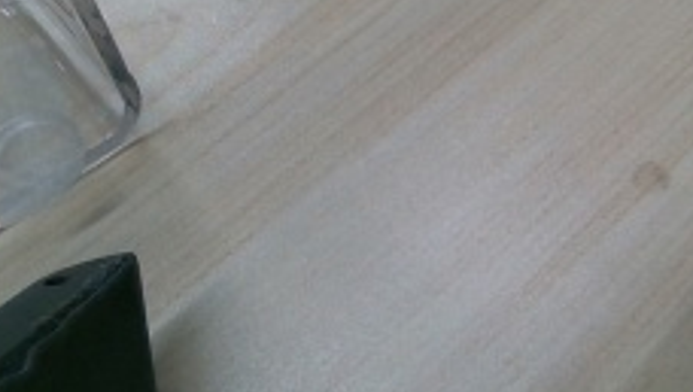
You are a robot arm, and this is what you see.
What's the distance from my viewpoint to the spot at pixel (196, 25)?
13.3 cm
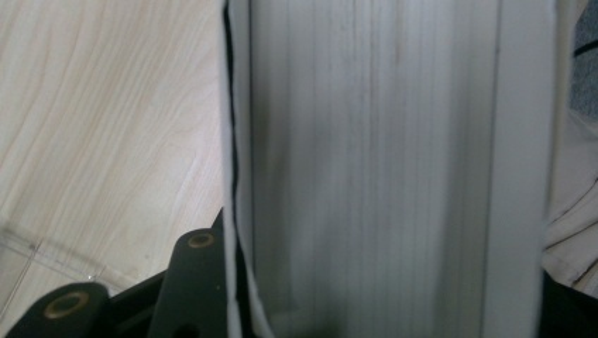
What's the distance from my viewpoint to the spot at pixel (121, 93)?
24.8 cm
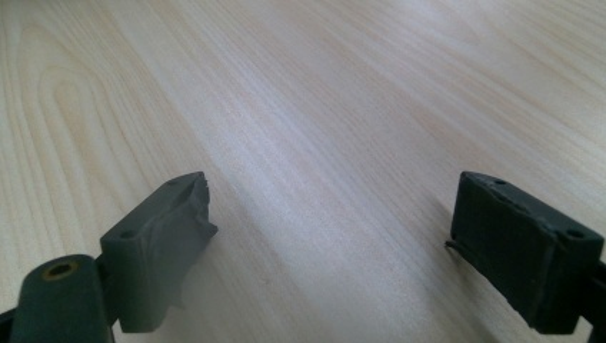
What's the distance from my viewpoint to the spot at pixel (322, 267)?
9.9 cm
